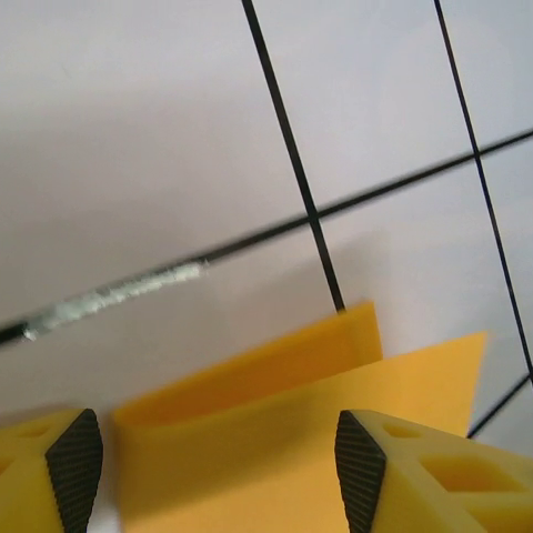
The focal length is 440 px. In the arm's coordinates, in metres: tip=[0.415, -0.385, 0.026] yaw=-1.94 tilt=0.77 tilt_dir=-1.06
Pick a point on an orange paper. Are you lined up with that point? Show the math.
Orange paper: at (225, 450)
Going straight down, the gripper lands at: (183, 415)
Offset right in the picture ~ 0.012 m
Offset up in the picture ~ -0.009 m
Picture right, in the arm's axes = (cos(yaw), sin(yaw)) = (cos(-1.94), sin(-1.94)) = (-0.361, -0.933)
Picture up, in the arm's axes = (-sin(yaw), cos(yaw)) = (0.933, -0.361)
Move = offset right * picture right + offset up * picture up = 0.012 * (-0.361, -0.933) + (-0.009) * (0.933, -0.361) = (-0.013, -0.008) m
New position = tip + move = (0.415, -0.385) + (-0.013, -0.008) = (0.402, -0.393) m
Distance to move = sqrt((-0.013)**2 + (-0.008)**2) = 0.015 m
Lined up (within 0.02 m)? 0.015 < 0.02, so yes
